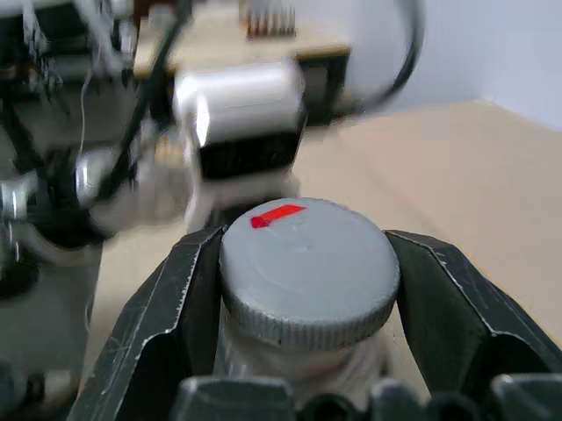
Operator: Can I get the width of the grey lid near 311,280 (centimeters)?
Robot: Something like 4 cm.
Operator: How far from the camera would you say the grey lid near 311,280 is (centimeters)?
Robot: About 8 cm.
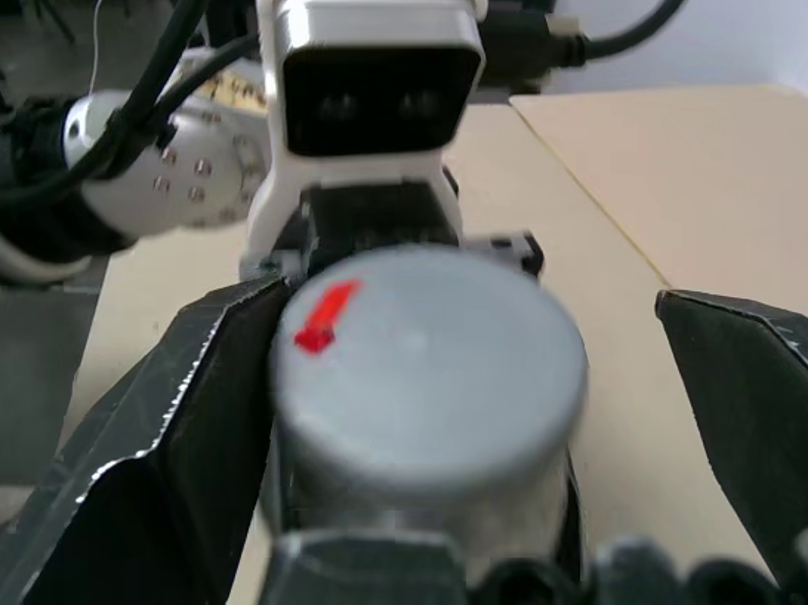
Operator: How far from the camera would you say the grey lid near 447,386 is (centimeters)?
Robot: About 8 cm.
